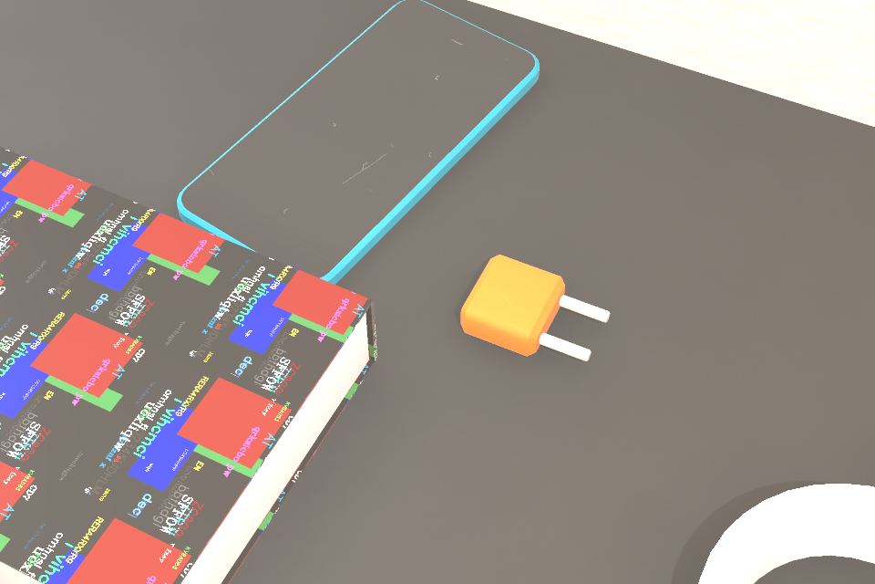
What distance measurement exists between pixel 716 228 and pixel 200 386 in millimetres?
213

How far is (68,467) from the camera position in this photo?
414 mm

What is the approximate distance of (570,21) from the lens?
2.818ft

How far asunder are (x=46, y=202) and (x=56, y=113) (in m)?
0.09

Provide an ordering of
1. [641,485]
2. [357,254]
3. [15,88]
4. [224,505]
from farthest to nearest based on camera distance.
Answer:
[15,88] > [357,254] > [641,485] > [224,505]

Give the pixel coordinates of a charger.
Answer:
[521, 308]

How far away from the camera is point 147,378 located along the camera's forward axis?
1.425ft

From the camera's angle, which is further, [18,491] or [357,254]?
[357,254]

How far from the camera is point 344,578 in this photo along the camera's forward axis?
1.408 feet

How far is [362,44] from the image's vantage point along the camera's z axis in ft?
1.88

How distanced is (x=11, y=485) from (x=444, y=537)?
13.8 cm

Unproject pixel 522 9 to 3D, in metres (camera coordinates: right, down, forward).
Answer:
(0.056, -0.184, 0.869)

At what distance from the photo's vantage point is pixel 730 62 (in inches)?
32.50

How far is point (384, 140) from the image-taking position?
538 millimetres

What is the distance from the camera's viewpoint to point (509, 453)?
1.501ft

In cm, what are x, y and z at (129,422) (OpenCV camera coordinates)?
(-9.8, 4.2, 42.4)

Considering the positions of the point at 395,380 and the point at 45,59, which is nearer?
the point at 395,380

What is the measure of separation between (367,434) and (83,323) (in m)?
0.10
